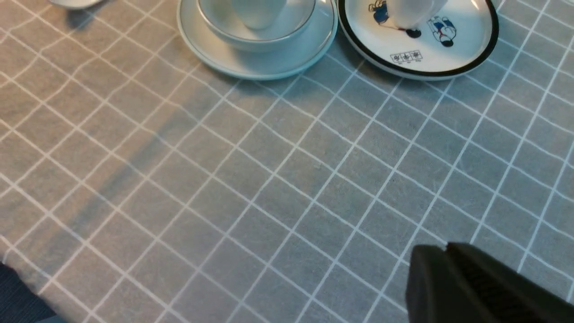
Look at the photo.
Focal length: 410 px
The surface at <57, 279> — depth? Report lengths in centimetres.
35.2 cm
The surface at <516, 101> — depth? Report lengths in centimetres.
46.3 cm
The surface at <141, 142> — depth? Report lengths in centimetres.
41.1 cm
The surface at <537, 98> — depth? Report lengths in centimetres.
46.6 cm
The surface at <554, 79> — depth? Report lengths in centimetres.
48.0 cm
